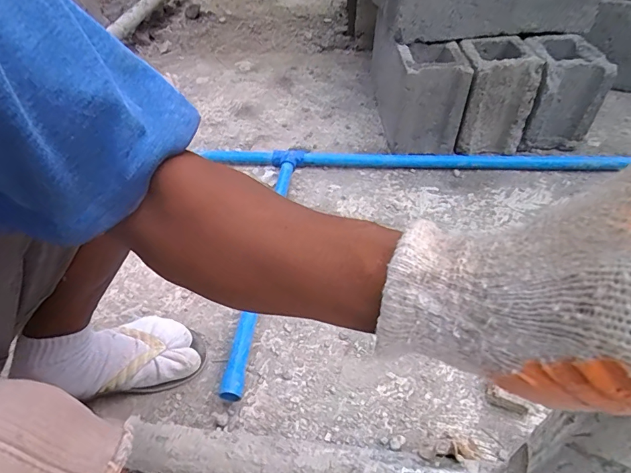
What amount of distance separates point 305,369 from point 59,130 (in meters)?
0.451

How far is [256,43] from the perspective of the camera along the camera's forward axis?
1.436 meters

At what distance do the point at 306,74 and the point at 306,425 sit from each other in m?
1.016

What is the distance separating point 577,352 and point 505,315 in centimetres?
2.4

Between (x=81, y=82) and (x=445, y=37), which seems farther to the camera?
(x=445, y=37)

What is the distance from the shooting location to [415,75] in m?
0.785

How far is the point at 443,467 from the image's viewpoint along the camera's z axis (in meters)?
0.428

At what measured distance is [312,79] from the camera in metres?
1.220

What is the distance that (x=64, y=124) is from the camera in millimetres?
201

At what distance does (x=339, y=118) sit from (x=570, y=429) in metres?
0.971

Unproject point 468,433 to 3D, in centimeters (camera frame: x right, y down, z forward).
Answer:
(18.6, 24.1, 50.8)

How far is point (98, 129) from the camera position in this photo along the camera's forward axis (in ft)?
0.699

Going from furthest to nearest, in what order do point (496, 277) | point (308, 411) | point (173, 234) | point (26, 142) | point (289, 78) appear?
point (289, 78)
point (308, 411)
point (173, 234)
point (26, 142)
point (496, 277)

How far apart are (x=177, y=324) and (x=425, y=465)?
370 millimetres

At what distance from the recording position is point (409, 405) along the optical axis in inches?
20.98

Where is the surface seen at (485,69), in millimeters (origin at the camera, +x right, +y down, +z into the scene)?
(315, -310, 795)

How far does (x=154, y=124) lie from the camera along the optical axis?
241 mm

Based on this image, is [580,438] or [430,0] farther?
[430,0]

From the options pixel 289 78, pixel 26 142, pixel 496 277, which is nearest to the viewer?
pixel 496 277

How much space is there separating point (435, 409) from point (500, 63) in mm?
641

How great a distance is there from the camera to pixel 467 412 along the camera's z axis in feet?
1.733

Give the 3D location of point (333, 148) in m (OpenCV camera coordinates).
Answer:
(0.040, -0.206, 0.978)

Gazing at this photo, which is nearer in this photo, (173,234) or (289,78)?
(173,234)
